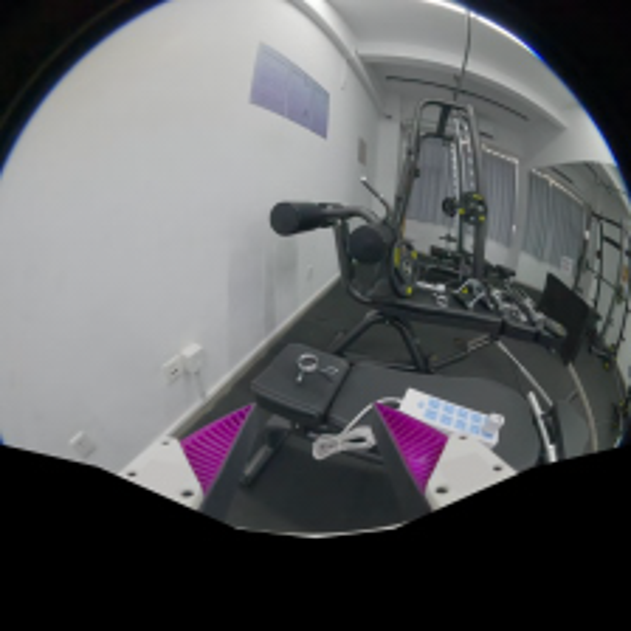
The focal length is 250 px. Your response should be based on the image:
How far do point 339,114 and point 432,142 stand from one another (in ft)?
9.25

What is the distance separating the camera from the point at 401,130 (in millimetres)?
3009

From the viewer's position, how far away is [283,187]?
1.28m

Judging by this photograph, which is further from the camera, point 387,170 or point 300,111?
point 387,170

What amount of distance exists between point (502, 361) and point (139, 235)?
2423 millimetres

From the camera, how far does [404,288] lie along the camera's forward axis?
1.07 m

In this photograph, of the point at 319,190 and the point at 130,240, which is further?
the point at 319,190

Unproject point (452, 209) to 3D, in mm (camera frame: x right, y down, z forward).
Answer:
(1963, -1506, 2918)

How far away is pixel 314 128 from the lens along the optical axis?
4.432 feet

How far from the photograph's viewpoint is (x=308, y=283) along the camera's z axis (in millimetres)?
2027

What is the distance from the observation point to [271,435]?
877mm

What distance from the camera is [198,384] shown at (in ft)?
3.36

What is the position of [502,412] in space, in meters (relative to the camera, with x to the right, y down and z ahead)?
(0.565, 0.297, 0.532)

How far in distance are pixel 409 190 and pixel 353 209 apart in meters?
3.00

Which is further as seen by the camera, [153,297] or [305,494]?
[305,494]

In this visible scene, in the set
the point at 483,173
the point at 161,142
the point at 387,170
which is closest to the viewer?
the point at 161,142

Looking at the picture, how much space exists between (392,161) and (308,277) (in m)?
2.91

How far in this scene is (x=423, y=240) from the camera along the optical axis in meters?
4.18

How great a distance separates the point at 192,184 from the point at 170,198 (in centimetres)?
11.3

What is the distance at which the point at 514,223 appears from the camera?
10.613ft

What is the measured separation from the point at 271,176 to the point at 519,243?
462.9 centimetres

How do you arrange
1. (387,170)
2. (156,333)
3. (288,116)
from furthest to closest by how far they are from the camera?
1. (387,170)
2. (288,116)
3. (156,333)

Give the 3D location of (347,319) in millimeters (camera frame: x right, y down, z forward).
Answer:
(268, 43, 2046)
